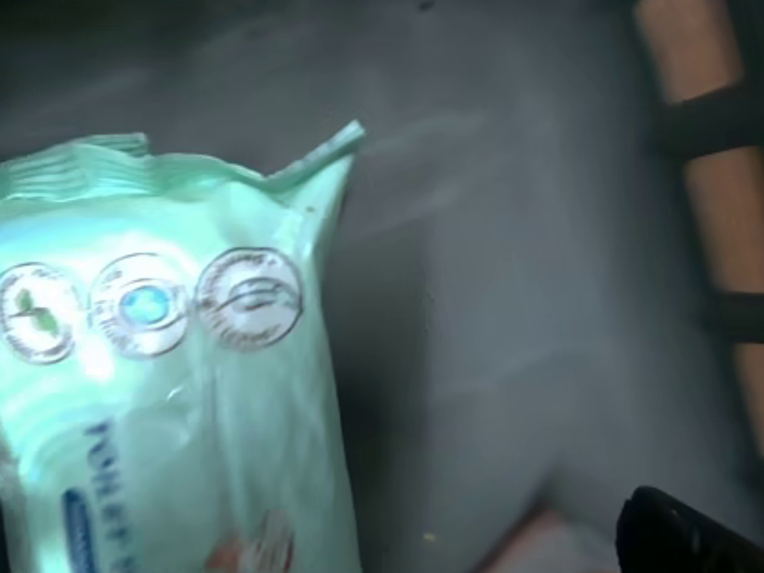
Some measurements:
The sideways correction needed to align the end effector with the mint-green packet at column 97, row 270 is 29mm to the left.
